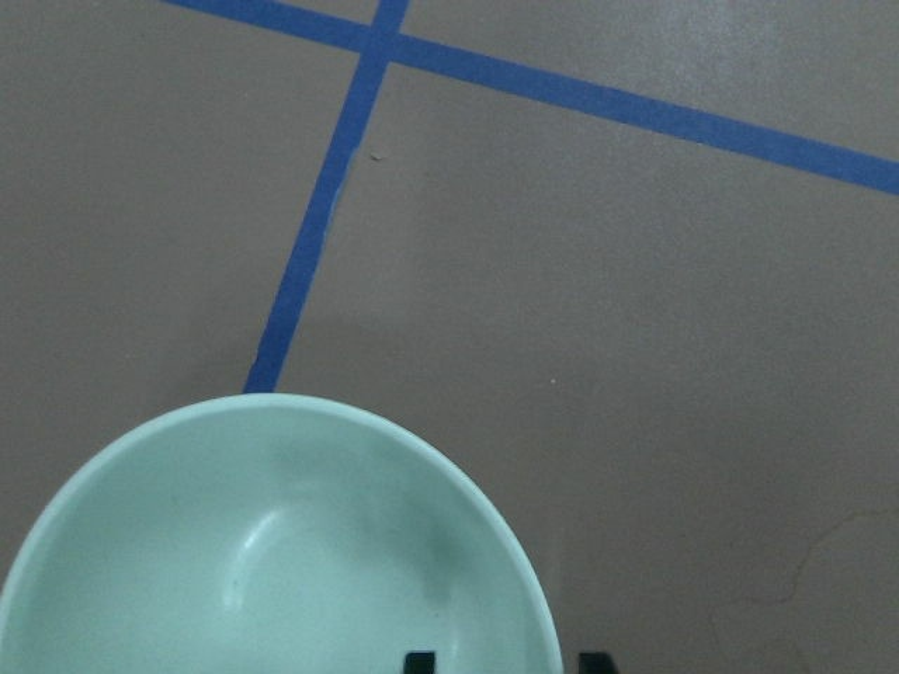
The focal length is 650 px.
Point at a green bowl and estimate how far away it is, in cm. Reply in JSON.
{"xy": [270, 532], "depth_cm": 19.9}
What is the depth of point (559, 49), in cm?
21.3
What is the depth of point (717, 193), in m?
0.204
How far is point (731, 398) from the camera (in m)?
0.198
